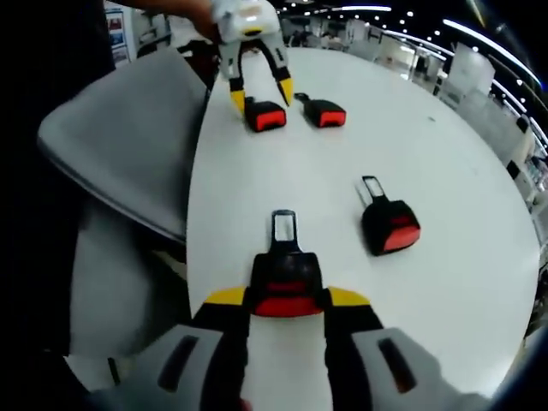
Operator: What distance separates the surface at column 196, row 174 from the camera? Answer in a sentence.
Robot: Relative to the camera, the surface at column 196, row 174 sits at a depth of 20.6 centimeters.
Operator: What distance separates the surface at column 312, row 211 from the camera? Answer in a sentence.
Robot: Relative to the camera, the surface at column 312, row 211 sits at a depth of 17.3 centimeters.
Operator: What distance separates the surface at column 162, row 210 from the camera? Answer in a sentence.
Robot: Relative to the camera, the surface at column 162, row 210 sits at a depth of 15.5 centimeters.
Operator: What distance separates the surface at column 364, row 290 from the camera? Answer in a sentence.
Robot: Relative to the camera, the surface at column 364, row 290 sits at a depth of 12.9 centimeters.
